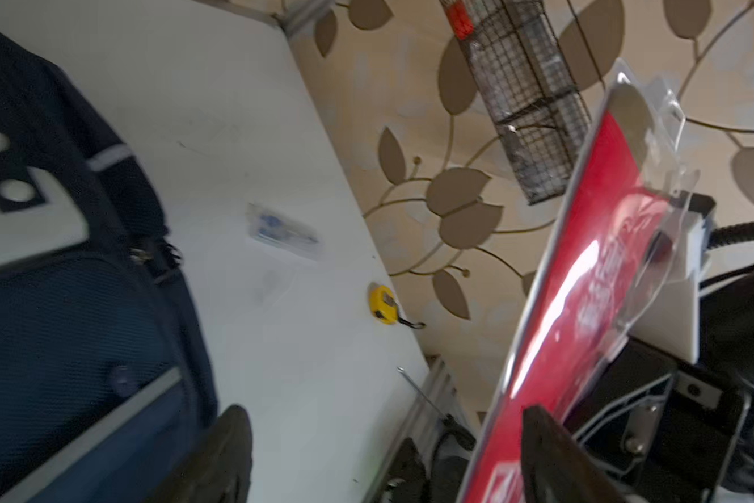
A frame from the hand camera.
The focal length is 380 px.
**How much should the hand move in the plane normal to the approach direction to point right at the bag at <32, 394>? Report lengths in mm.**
To center the bag at <32, 394> on the tool axis, the gripper moves 192 millimetres left and 88 millimetres down.

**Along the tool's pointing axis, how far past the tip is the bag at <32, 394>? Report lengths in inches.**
The bag at <32, 394> is 3.3 inches ahead.

